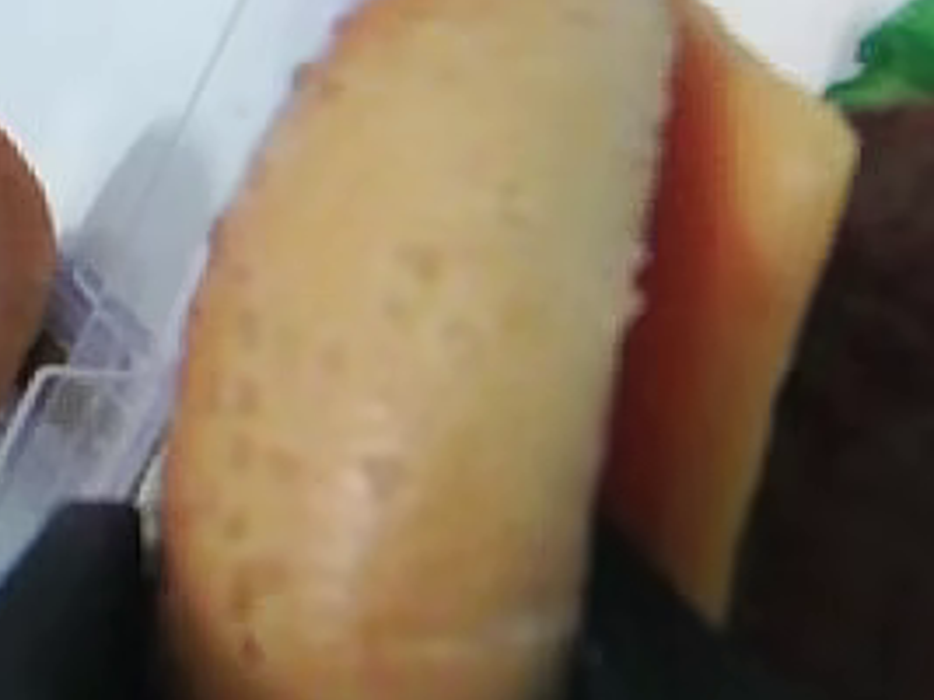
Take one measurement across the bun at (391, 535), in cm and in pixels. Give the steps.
Actual size ≈ 2.5 cm
Edges: (161, 499), (586, 567)
Size in pixels = √((586 − 161)² + (567 − 499)²) = 430 px
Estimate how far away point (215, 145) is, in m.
0.293
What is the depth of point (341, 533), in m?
0.089
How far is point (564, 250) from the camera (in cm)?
9.0
